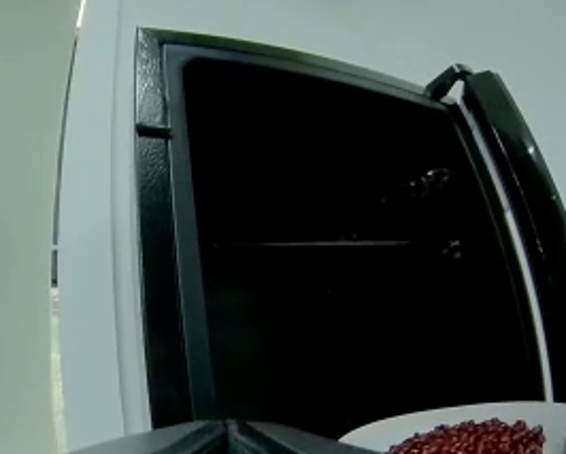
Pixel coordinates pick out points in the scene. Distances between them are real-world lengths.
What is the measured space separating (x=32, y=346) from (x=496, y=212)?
2.788ft

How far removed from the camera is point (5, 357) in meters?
0.478

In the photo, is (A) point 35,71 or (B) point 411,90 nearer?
(B) point 411,90

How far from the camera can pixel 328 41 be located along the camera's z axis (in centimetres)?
105.7

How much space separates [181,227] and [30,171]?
72.5 cm

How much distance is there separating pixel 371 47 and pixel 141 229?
126.5 centimetres

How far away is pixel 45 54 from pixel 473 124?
40.49 inches

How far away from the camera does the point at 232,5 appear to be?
913 mm

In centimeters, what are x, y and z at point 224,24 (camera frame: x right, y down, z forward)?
(-15.0, -59.2, 86.0)

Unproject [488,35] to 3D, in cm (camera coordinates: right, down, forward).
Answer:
(75.8, -70.0, 103.3)

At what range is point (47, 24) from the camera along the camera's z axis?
74.1cm

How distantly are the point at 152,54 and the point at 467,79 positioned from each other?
0.400m

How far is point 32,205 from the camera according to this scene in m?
0.618

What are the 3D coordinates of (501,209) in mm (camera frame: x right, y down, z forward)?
(297, -29, 411)

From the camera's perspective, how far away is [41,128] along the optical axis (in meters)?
0.672

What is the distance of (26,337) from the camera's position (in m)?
0.511

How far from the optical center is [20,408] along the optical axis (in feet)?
1.492

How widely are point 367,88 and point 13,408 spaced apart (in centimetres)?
81.6

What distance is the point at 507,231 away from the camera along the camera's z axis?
1.327ft
